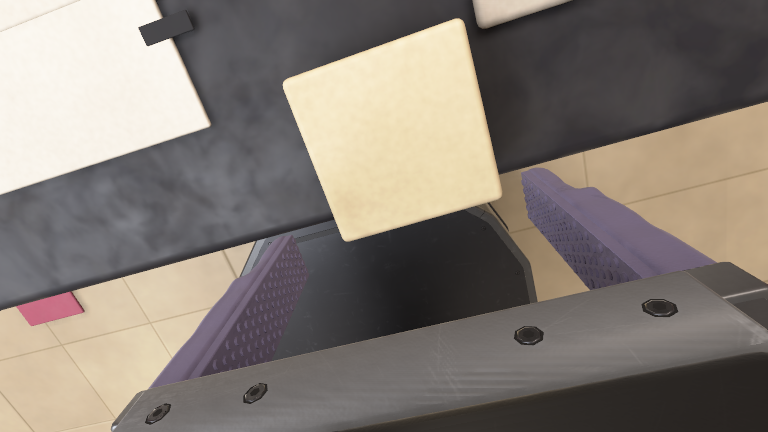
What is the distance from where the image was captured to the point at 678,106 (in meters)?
0.256

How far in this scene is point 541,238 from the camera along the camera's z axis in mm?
942

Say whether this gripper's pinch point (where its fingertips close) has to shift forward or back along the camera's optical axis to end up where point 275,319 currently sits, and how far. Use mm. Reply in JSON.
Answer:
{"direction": "back", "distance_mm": 35}

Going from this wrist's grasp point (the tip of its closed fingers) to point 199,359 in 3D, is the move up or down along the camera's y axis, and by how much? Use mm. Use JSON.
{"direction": "down", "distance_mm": 35}

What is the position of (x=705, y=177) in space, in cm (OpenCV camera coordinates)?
(72.9, -8.7, 87.2)

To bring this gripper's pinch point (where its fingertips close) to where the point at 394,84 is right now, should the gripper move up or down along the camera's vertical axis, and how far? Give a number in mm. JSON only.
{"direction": "up", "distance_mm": 74}

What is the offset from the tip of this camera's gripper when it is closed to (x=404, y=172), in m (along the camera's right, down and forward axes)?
(0.000, -0.030, 0.033)

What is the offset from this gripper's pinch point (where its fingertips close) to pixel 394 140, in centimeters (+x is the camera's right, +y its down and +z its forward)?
(-0.6, -4.7, 2.6)

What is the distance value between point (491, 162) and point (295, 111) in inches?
4.38

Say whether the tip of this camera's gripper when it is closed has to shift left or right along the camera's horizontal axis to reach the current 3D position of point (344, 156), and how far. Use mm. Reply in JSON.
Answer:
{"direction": "left", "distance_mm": 34}

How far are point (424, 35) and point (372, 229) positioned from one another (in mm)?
109

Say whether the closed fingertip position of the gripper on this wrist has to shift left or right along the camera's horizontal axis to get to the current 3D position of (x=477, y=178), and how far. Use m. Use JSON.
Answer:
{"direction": "right", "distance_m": 0.041}

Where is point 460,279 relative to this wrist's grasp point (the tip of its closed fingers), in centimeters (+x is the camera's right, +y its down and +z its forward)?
(12.9, 11.2, 52.2)

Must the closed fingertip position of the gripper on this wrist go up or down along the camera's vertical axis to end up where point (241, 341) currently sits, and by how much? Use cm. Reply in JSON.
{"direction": "down", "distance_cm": 3.5}

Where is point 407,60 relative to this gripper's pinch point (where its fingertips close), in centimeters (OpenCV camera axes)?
(0.0, -8.5, 1.1)

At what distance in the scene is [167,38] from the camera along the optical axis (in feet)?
0.816

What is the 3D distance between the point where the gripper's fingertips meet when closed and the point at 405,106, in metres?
0.066

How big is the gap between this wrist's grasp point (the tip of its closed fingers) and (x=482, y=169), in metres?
0.061

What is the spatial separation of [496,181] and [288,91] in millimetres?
125

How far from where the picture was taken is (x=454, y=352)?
66 mm
